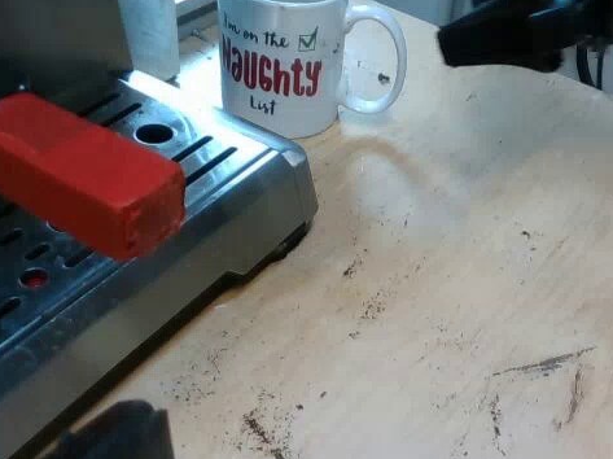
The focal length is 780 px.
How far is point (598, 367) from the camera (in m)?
0.416
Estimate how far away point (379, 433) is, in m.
0.362
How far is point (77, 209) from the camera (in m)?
0.165
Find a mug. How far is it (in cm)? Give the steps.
Position in the image: (281, 43)
Endpoints: (221, 46), (403, 38)
Apparent size = √((403 − 221)² + (46 − 38)²) = 182 px
Actual size ≈ 11.7 cm
Depth = focal length × actual size ÷ apparent size = 780 × 11.7 ÷ 182 = 50.1 cm
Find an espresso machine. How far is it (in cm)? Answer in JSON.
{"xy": [46, 12], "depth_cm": 39.2}
